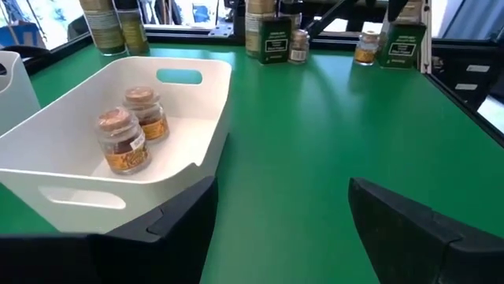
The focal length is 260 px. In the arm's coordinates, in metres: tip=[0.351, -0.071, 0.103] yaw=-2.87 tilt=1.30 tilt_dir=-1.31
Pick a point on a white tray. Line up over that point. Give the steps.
White tray: pixel (67, 184)
Going straight down, the gripper lands: below the image
Offset right in the image ≈ -0.123 m
Offset up in the image ≈ 0.032 m
Image right, in the arm's axes = (cos(yaw), sin(yaw)) = (cos(-2.87), sin(-2.87)) = (-0.963, -0.268)
Image up, in the arm's axes = (-sin(yaw), cos(yaw)) = (0.268, -0.963)
Move = offset right × image right + offset up × image up = -0.123 × (-0.963, -0.268) + 0.032 × (0.268, -0.963) = (0.127, 0.002) m
Target = tip + move = (0.351, -0.071) + (0.127, 0.002) = (0.478, -0.069) m
Distance to move = √(0.127² + 0.002²) = 0.127 m
Lined up before moving (within 0.02 m)? 0.127 ≥ 0.02, so no
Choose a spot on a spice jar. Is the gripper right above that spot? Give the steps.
Spice jar: pixel (121, 136)
Going straight down, the gripper lands: below the image
Offset right in the image ≈ -0.130 m
Offset up in the image ≈ 0.114 m
Image right, in the arm's axes = (cos(yaw), sin(yaw)) = (cos(-2.87), sin(-2.87)) = (-0.963, -0.268)
Image up, in the arm's axes = (-sin(yaw), cos(yaw)) = (0.268, -0.963)
Move = offset right × image right + offset up × image up = -0.130 × (-0.963, -0.268) + 0.114 × (0.268, -0.963) = (0.156, -0.075) m
Target = tip + move = (0.351, -0.071) + (0.156, -0.075) = (0.507, -0.146) m
Distance to move = √(0.156² + (-0.075)²) = 0.173 m
Lined up (within 0.02 m)? 0.173 ≥ 0.02, so no
